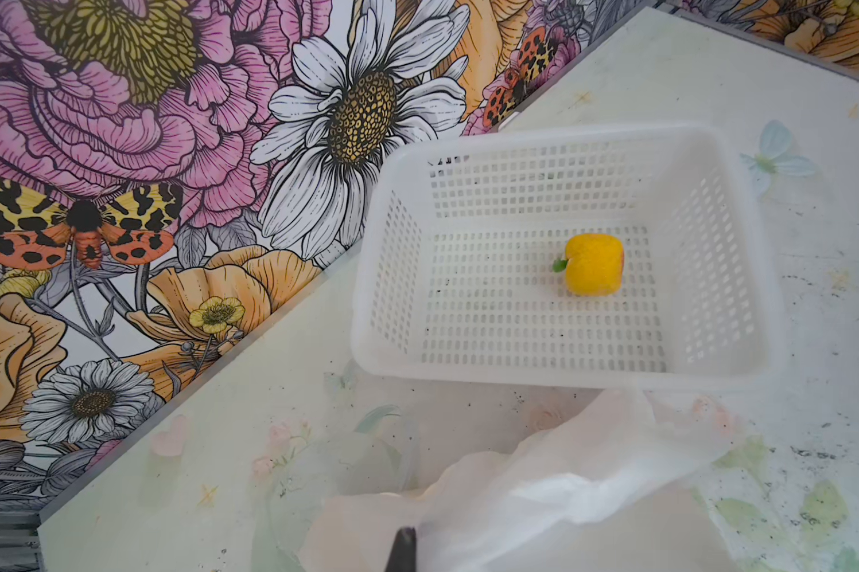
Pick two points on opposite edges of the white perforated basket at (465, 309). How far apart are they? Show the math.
Physical size ≈ 35.9 cm
Opposite edges: (363, 245), (770, 260)
Apparent size = √((770 − 363)² + (260 − 245)²) = 407 px
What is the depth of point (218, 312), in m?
0.497
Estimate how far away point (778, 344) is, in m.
0.286
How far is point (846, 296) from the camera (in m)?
0.387
